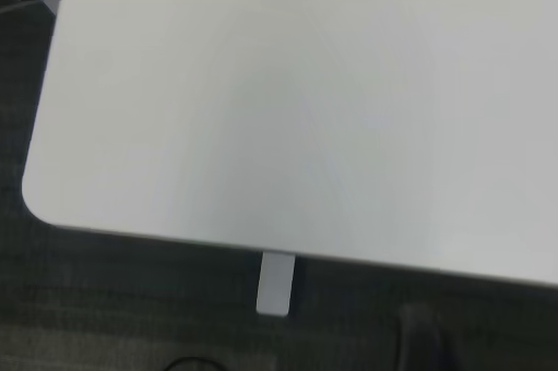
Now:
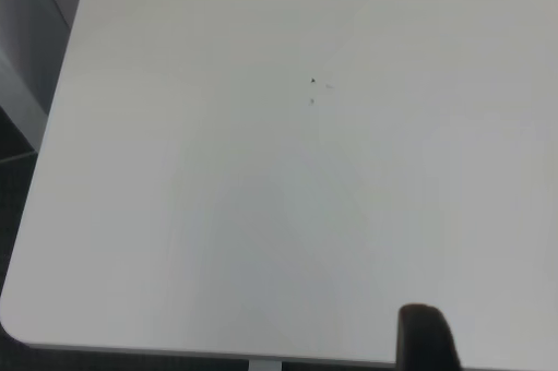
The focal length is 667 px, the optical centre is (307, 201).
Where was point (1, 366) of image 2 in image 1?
[25, 217]
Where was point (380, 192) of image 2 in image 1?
[420, 86]
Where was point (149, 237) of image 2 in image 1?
[171, 121]
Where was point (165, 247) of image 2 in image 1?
[188, 133]
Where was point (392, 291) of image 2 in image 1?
[425, 194]
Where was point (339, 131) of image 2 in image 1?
[380, 13]
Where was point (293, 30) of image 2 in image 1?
out of view
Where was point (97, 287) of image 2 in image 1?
[118, 171]
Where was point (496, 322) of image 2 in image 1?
[531, 232]
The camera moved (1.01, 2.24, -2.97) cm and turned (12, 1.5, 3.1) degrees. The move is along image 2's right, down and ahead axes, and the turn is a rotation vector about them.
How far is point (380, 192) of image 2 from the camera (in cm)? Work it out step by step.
In image 1: (420, 86)
Lens distortion: small
Corrected for the turn = (420, 86) rotated by (-12, -1.5, -3.1) degrees = (398, 222)
Parallax in y = 222 - 192 = 30 px
Pixels from centre = 222 - 201 = 21 px
Depth = (focal length * move down - pixels from centre * move ahead) / parallax = (667 * 2.24 - 21 * (-2.97)) / 30 = (1494.08 - (-62.37)) / 30 = 1556.45 / 30 = 51.9 cm
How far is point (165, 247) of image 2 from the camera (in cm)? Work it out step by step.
In image 1: (188, 133)
Lens distortion: small
Corrected for the turn = (188, 133) rotated by (-12, -1.5, -3.1) degrees = (170, 280)
Parallax in y = 280 - 247 = 33 px
Pixels from centre = 280 - 201 = 79 px
Depth = (focal length * move down - pixels from centre * move ahead) / parallax = (667 * 2.24 - 79 * (-2.97)) / 33 = (1494.08 - (-234.63)) / 33 = 1728.71 / 33 = 52.4 cm
